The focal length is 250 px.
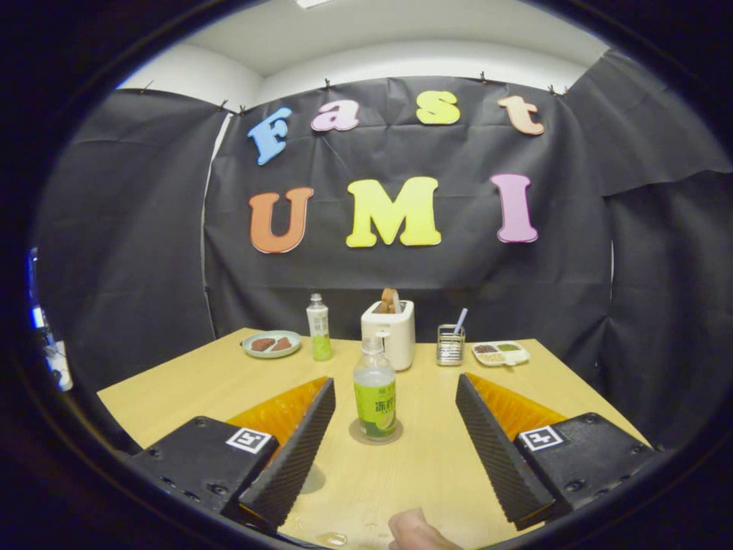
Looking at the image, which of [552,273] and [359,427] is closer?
[359,427]

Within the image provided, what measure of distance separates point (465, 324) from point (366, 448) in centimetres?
63.6

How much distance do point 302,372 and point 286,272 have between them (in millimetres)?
494

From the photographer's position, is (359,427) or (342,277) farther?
(342,277)

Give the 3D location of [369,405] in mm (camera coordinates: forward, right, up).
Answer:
(302, -2, -210)

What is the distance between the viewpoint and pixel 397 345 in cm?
56.2

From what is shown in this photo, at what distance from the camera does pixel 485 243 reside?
764 millimetres

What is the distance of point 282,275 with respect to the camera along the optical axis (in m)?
0.941

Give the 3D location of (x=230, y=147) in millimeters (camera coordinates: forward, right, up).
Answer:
(1019, -786, 800)

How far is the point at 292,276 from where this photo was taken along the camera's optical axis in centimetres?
93.3

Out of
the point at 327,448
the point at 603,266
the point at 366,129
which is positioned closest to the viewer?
the point at 327,448

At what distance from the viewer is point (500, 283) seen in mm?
764

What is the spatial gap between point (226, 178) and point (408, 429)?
1349 millimetres

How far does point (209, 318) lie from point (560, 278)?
152.2cm

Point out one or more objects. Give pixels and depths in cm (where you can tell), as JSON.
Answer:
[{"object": "white toaster", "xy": [390, 330], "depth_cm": 56.2}, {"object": "clear bottle", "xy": [375, 389]}, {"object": "white sectioned dish", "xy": [501, 353], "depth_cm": 56.9}, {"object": "green plate", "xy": [272, 344], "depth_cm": 72.2}, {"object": "round brown coaster", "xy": [360, 438], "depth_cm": 31.2}, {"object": "wooden table", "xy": [429, 466]}]

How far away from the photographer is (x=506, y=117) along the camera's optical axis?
71.0 centimetres

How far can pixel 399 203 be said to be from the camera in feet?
2.781

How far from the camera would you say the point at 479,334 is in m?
0.787
